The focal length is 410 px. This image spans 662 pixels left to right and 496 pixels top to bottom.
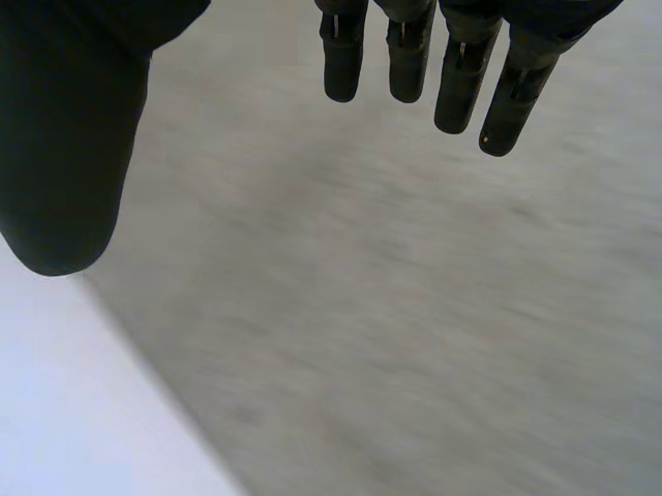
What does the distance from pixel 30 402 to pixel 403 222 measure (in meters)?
0.502

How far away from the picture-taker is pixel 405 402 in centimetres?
55.3

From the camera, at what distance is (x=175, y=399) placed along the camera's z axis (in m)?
0.615

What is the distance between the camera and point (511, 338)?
1.800 feet

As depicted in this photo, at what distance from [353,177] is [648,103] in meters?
0.450

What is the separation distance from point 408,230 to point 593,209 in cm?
26.1

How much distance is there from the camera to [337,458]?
551mm

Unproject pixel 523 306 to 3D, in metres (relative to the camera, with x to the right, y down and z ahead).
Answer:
(0.270, 0.085, 0.557)

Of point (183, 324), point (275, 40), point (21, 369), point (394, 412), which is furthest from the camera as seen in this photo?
point (275, 40)

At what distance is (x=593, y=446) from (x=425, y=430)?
202 millimetres

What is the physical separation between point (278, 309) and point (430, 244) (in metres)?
0.248

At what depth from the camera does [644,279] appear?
1.762ft

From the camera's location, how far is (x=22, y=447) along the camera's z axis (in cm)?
34.9

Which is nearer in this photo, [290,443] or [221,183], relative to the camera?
[290,443]

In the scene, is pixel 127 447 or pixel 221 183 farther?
pixel 221 183

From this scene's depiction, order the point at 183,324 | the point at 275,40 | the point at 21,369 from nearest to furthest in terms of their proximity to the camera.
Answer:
the point at 21,369
the point at 183,324
the point at 275,40

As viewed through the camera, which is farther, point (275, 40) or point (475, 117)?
point (275, 40)

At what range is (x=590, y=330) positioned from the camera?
534mm

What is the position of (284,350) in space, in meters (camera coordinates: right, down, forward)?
(-0.063, 0.157, 0.603)

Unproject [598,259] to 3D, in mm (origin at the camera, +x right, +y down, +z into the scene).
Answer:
(372, 21, 555)

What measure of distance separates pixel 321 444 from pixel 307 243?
29.1 centimetres

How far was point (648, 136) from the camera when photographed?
58.6 cm

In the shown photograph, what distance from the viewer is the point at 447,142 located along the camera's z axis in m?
0.641
